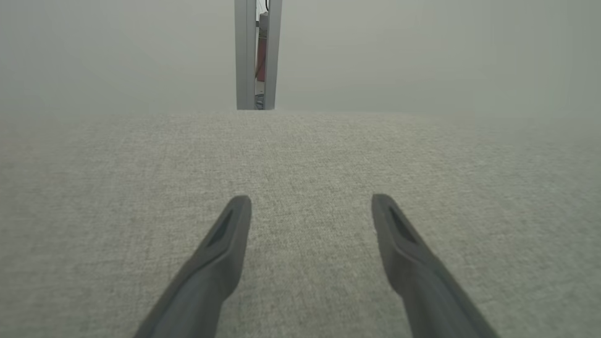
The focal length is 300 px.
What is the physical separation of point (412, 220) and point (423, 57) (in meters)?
0.51

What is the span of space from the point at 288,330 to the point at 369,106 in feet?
1.83

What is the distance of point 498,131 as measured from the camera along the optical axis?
27.1 centimetres

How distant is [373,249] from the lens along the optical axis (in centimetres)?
12.9

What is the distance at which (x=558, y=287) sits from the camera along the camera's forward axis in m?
0.12

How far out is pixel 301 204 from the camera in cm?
15.0

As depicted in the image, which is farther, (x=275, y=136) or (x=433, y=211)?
(x=275, y=136)

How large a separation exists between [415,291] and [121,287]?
0.10 m

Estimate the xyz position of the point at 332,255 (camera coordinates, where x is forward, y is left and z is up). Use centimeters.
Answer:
(12.4, -1.3, -3.6)

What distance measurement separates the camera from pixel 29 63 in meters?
0.44

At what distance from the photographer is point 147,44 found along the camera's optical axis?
1.520 feet

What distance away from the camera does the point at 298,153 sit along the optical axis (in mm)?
196

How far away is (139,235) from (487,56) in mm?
686

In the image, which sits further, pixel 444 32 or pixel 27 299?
pixel 444 32

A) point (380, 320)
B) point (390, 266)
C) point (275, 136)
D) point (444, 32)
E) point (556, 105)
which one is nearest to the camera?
point (390, 266)

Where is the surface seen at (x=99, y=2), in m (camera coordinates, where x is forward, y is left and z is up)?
(0.422, 0.270, 0.224)

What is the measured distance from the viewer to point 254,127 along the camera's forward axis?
0.752 feet

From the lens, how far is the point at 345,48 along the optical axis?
53.1 centimetres

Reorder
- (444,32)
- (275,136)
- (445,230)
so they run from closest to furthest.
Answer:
(445,230), (275,136), (444,32)

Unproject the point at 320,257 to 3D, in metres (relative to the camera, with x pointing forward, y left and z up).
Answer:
(0.123, -0.008, -0.036)

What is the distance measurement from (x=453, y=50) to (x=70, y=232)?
638mm

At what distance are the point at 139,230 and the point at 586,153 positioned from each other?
1.123ft

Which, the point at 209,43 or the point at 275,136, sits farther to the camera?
the point at 209,43
